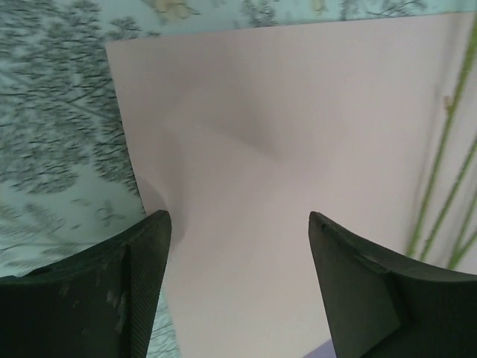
Question: What's the depth to the paper @ column 257, row 128? Tell me briefly.
Answer: From the lens, the paper @ column 257, row 128 is about 17cm away.

Question: Is the gripper currently to the right of the green stalk @ column 431, row 182, so that it must move left?
Answer: No.

Question: What's the left-right separation from the fingertips to the paper @ column 257, row 128? Tell me briefly.
Answer: Measured left/right from the fingertips, the paper @ column 257, row 128 sits 1cm right.

